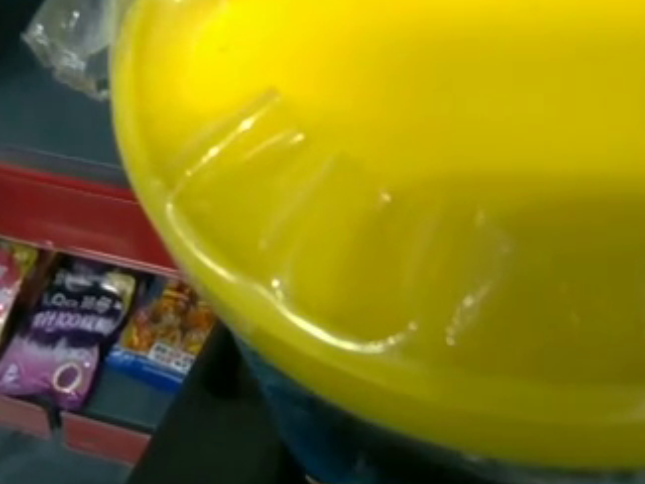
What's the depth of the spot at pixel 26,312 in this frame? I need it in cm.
Close to 77.6 centimetres.
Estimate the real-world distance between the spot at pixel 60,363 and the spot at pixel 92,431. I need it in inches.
I get 3.1 inches.
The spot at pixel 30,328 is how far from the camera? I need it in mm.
Approximately 758 millimetres.
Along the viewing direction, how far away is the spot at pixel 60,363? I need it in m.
I'd say 0.724 metres.
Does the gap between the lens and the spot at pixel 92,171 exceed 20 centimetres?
Yes
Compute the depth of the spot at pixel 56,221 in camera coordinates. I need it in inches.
Approximately 12.6 inches.
